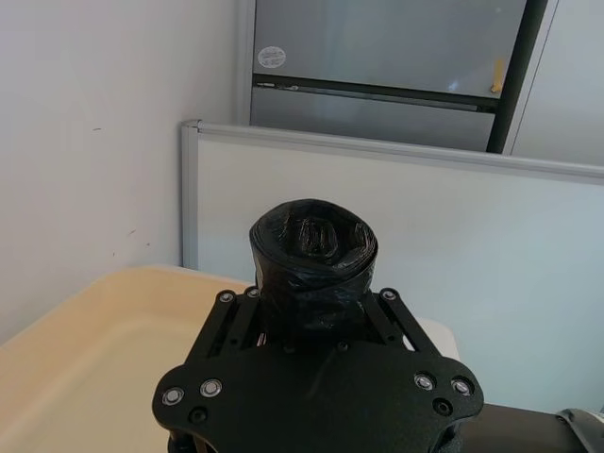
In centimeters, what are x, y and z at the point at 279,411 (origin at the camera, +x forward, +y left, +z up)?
(9.5, 0.6, -4.7)

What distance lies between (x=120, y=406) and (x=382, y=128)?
2.572ft

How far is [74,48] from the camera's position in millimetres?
424

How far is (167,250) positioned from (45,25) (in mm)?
415

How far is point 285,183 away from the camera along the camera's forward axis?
0.694m

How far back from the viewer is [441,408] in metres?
0.100

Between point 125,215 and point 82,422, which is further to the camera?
point 125,215

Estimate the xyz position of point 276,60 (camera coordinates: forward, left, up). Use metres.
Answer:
(0.879, 0.063, 0.403)

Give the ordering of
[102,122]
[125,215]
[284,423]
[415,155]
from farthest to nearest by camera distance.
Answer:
[415,155]
[125,215]
[102,122]
[284,423]

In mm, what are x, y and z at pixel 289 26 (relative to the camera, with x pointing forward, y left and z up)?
(849, 31, 469)

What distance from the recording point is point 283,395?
99 mm

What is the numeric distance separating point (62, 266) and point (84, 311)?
0.297 feet

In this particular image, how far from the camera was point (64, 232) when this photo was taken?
44.9 centimetres

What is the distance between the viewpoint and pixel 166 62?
0.612 metres

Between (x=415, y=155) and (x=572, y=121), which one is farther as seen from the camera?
(x=572, y=121)

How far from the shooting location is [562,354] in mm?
768

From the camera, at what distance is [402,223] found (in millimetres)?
699

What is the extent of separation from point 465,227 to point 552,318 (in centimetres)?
27.4

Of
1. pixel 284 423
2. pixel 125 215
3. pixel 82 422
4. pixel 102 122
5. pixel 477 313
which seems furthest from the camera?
pixel 477 313

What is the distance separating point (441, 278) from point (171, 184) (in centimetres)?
55.0

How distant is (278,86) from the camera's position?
0.899 m

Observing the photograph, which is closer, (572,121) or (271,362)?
(271,362)

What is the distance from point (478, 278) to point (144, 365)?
60.9 centimetres
